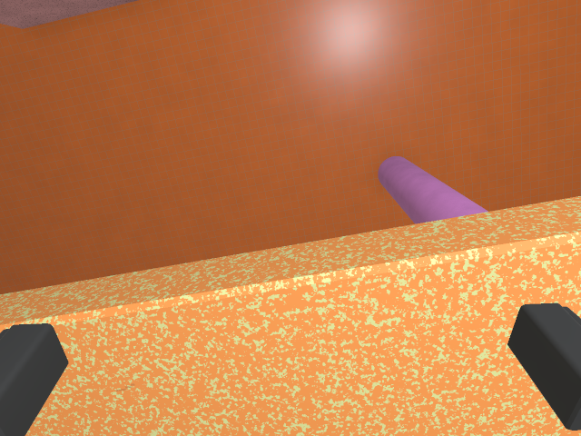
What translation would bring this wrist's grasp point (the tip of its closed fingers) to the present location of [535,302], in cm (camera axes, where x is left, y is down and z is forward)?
(-6.9, -0.2, 2.2)

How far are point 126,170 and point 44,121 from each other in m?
0.241

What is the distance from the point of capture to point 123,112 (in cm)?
96.9

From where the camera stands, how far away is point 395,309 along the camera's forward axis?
0.108 metres

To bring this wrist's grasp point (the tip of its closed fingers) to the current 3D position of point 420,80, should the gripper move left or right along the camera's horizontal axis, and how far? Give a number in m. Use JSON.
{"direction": "right", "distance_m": 0.318}

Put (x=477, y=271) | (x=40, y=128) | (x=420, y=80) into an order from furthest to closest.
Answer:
(x=40, y=128), (x=420, y=80), (x=477, y=271)

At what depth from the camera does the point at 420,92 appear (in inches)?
36.33

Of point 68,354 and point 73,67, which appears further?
point 73,67

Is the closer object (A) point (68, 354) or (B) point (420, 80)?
(A) point (68, 354)

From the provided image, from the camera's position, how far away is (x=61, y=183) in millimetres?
1035

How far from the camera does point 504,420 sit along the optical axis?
0.119m

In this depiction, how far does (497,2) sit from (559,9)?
5.66 inches

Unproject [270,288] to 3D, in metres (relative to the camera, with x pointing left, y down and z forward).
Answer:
(0.006, 0.020, 0.109)

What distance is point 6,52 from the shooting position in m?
0.935

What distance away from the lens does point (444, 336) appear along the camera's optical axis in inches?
4.35

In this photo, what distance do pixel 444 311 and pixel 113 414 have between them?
0.112 meters

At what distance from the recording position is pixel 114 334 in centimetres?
11.5

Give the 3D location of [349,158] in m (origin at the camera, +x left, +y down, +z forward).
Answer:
(-0.156, -0.156, 0.980)

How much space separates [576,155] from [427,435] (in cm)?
110.0

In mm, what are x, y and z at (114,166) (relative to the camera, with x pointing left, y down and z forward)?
(476, -139, 1014)

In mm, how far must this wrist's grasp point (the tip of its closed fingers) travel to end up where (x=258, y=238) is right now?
981

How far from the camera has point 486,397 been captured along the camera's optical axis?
0.117m

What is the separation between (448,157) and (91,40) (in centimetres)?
94.0

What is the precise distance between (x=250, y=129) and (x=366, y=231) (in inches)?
16.47

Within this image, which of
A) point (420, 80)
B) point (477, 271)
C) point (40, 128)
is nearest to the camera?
point (477, 271)
